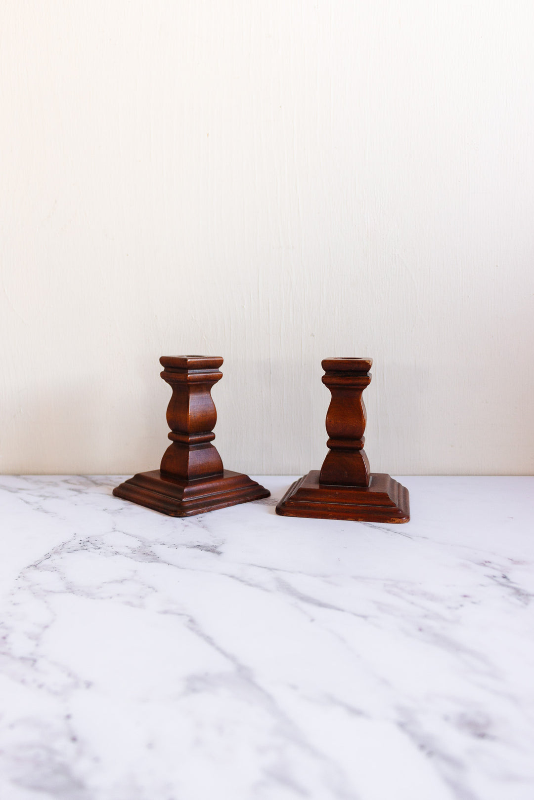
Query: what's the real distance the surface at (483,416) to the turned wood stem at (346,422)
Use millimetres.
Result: 177
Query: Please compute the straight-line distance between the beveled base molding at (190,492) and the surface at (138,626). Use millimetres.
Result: 187
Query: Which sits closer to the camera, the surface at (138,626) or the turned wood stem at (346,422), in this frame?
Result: surface at (138,626)
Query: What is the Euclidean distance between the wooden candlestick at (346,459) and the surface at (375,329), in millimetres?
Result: 156
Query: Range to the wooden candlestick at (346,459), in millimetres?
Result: 637
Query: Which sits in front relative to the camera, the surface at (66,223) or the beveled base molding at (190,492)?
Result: beveled base molding at (190,492)
